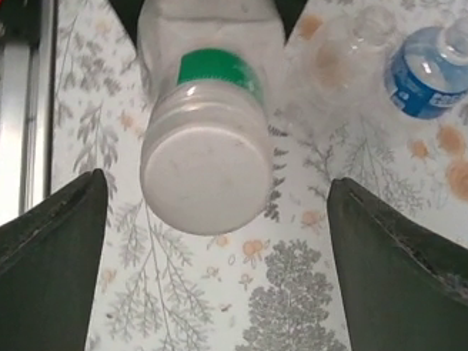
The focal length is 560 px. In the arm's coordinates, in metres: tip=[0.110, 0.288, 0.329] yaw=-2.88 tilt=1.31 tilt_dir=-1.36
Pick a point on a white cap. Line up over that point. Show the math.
White cap: pixel (207, 150)
Where the gripper would land: (205, 208)
Gap right in the picture ≈ -0.002 m
Gap up in the picture ≈ 0.013 m
Picture right, in the arm's axes = (cos(yaw), sin(yaw)) = (cos(-2.88), sin(-2.88)) = (-0.966, -0.259)
Picture up, in the arm's axes = (-sin(yaw), cos(yaw)) = (0.259, -0.966)
Move = gap right * picture right + gap up * picture up = -0.002 * (-0.966, -0.259) + 0.013 * (0.259, -0.966) = (0.005, -0.012) m
Target = tip + move = (0.110, 0.288) + (0.005, -0.012) = (0.115, 0.276) m
Distance to move = sqrt(0.005^2 + (-0.012)^2) = 0.013 m
Already lined up (within 0.02 m)? 0.013 < 0.02, so yes
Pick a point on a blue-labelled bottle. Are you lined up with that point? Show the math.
Blue-labelled bottle: pixel (431, 72)
Where the gripper would land: (205, 208)
Gap right in the picture ≈ 0.201 m
Gap up in the picture ≈ 0.167 m
Picture right, in the arm's axes = (cos(yaw), sin(yaw)) = (cos(-2.88), sin(-2.88)) = (-0.966, -0.259)
Picture up, in the arm's axes = (-sin(yaw), cos(yaw)) = (0.259, -0.966)
Move = gap right * picture right + gap up * picture up = 0.201 * (-0.966, -0.259) + 0.167 * (0.259, -0.966) = (-0.151, -0.213) m
Target = tip + move = (0.110, 0.288) + (-0.151, -0.213) = (-0.041, 0.075) m
Distance to move = sqrt((-0.151)^2 + (-0.213)^2) = 0.261 m
Lined up (within 0.02 m)? 0.261 >= 0.02, so no
